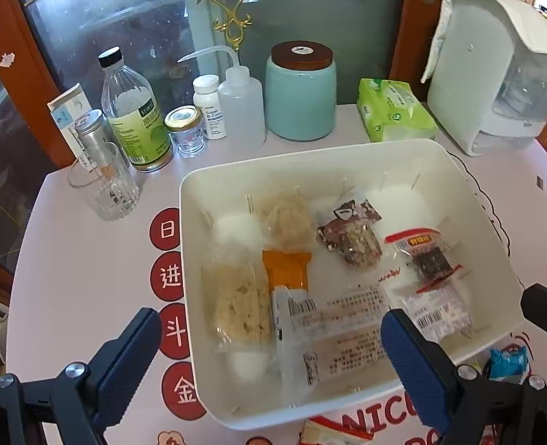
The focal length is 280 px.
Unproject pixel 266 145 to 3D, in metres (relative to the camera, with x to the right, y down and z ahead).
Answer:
(-0.010, -0.119, 0.425)

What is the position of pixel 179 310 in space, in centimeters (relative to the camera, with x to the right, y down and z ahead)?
(-10.4, 9.7, 29.1)

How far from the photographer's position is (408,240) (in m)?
0.316

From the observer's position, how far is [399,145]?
30.4 cm

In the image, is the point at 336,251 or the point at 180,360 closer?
the point at 180,360

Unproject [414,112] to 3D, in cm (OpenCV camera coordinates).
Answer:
(20.9, -16.5, 36.3)

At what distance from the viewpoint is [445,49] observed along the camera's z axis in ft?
1.133

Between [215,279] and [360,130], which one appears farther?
[360,130]

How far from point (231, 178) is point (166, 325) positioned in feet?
0.577

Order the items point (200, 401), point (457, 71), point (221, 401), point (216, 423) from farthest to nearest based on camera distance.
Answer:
1. point (457, 71)
2. point (216, 423)
3. point (221, 401)
4. point (200, 401)

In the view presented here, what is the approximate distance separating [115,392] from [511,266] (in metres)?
0.322

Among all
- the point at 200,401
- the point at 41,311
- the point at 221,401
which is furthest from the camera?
the point at 41,311

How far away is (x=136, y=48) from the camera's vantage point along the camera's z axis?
0.331 metres

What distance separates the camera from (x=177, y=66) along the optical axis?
1.240 feet

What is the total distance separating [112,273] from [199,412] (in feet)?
0.657

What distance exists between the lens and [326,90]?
35.8 cm

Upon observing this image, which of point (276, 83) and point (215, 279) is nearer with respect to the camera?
point (215, 279)

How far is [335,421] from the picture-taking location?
0.730 ft

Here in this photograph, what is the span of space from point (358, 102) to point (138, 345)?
484mm

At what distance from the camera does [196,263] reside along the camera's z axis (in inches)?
10.04

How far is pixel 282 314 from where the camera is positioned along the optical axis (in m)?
0.245

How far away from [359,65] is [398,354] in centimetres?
52.0

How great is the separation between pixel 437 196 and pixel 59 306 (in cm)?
52.3
